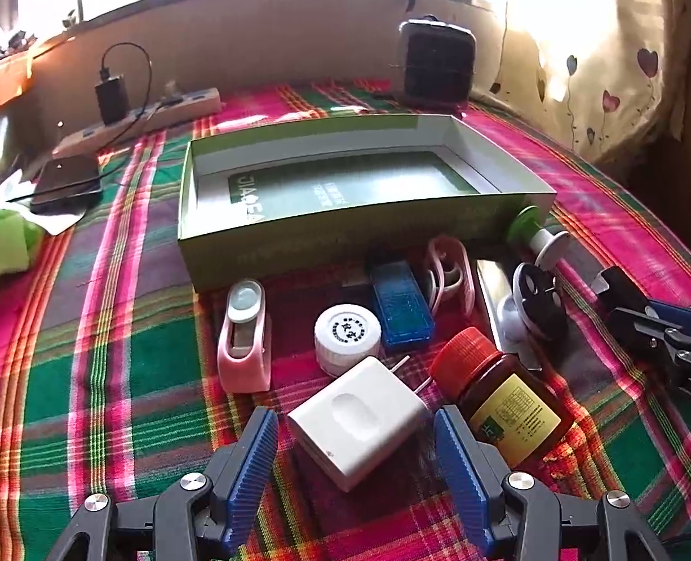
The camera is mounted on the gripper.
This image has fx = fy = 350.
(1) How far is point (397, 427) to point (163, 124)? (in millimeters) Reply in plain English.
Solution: Point (163, 124) lies at a distance from point (397, 427) of about 470 millimeters.
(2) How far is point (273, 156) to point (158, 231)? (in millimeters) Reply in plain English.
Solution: Point (158, 231) lies at a distance from point (273, 156) of about 116 millimeters.
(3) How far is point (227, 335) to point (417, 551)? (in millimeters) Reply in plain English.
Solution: Point (417, 551) lies at a distance from point (227, 335) of about 109 millimeters.
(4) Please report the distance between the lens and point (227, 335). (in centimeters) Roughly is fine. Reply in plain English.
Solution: Point (227, 335) has a depth from the camera of 13 centimeters.
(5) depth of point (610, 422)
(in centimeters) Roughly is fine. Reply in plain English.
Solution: From the lens, point (610, 422) is about 12 centimeters away.
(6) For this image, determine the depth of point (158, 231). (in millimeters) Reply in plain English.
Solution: Point (158, 231) appears at a camera distance of 215 millimeters.
